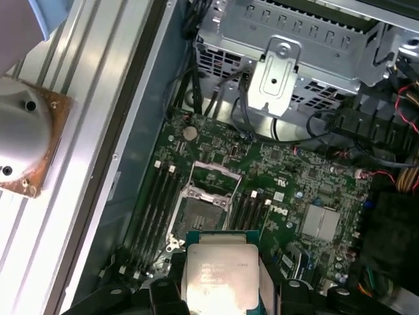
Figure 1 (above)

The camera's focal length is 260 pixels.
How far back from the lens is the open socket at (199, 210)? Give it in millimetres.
About 359 millimetres

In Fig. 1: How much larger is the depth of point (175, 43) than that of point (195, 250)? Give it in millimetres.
About 151 millimetres

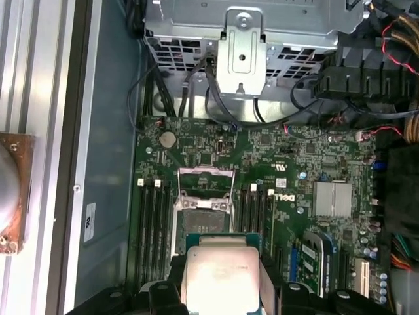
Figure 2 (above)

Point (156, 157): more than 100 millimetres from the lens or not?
Yes

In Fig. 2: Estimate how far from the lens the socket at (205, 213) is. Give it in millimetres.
About 321 millimetres

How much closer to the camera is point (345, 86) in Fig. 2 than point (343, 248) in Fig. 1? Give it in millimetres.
102 millimetres

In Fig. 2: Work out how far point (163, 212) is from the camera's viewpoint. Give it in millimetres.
About 322 millimetres

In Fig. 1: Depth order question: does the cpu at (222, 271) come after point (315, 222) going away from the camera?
No

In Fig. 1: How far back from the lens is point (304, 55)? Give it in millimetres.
About 290 millimetres

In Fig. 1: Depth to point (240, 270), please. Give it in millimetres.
About 152 millimetres

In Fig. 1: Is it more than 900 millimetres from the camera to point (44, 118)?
No

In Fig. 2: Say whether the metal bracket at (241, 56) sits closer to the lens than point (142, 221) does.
Yes

